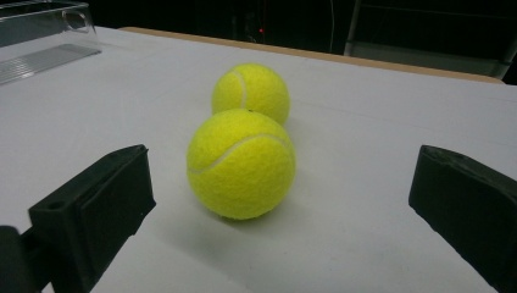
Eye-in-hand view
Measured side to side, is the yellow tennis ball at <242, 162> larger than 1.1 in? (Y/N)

Y.

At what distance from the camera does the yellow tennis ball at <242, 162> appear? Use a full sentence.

The scene depth at the yellow tennis ball at <242, 162> is 5.2 in.

